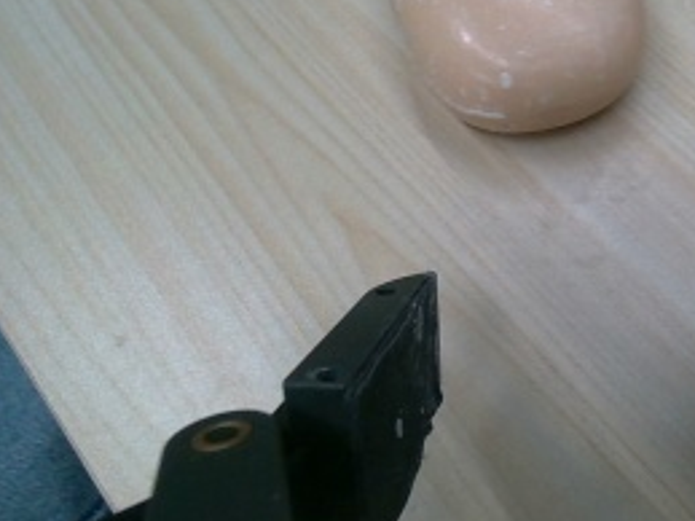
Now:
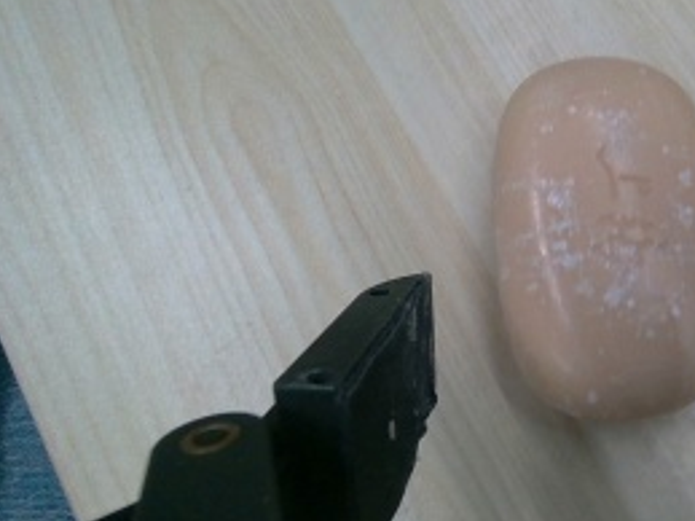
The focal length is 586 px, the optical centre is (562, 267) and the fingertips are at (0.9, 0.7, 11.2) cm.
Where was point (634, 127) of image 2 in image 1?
out of view
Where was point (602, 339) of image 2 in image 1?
[499, 18]
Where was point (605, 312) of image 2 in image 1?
out of view
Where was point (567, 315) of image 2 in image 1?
[457, 4]
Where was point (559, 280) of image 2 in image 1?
out of view
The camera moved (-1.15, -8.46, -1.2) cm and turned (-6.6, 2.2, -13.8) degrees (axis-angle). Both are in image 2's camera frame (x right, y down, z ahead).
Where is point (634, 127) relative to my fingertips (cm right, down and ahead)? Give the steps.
Same point in image 1: out of view, so can't triangulate
Estimated depth ≈ 14.0 cm
Right of the camera = (x - centre x) * depth / focal length = (634 - 562) * 14.0 / 586 = 1.7 cm
Down from the camera = (y - centre y) * depth / focal length = (127 - 267) * 14.0 / 586 = -3.3 cm
From the fingertips = (right, down, depth) - fingertips = (1.7, -3.3, 14.0) - (0.9, 0.7, 11.2) = (0.8, -4.0, 2.8) cm
Between the fingers? no
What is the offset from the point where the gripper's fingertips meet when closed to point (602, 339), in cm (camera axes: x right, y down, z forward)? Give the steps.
Same point in image 1: (499, 18)
Lens distortion: small
Corrected for the turn = (499, 18) rotated by (6.6, -2.2, 13.8) degrees = (546, -78)
Disparity in y = -78 - 339 = -417 px
Pixels from centre = -78 - 267 = -345 px
Depth = (focal length * move down - pixels from centre * move ahead) / disparity = (586 * (-8.46) - (-345) * (-1.2)) / (-417) = (-4957.56 - 414) / (-417) = -5371.56 / (-417) = 12.9 cm
Right of the camera = (x - centre x) * depth / focal length = (602 - 562) * 12.9 / 586 = 0.9 cm
Down from the camera = (y - centre y) * depth / focal length = (339 - 267) * 12.9 / 586 = 1.6 cm
From the fingertips = (right, down, depth) - fingertips = (0.9, 1.6, 12.9) - (0.9, 0.7, 11.2) = (0.0, 0.9, 1.7) cm
Between the fingers? maybe
